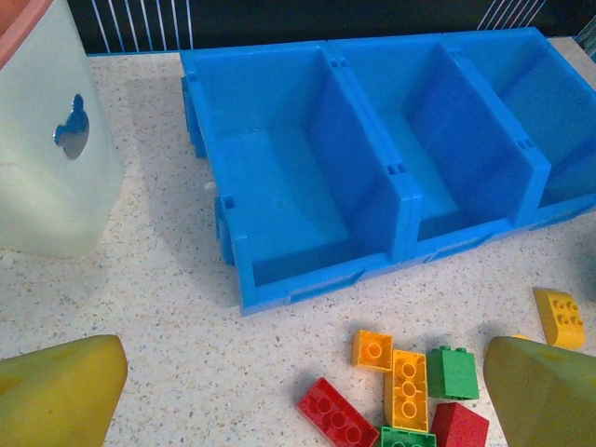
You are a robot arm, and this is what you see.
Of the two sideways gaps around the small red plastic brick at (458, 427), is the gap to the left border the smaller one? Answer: no
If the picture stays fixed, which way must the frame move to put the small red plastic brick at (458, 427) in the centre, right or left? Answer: right
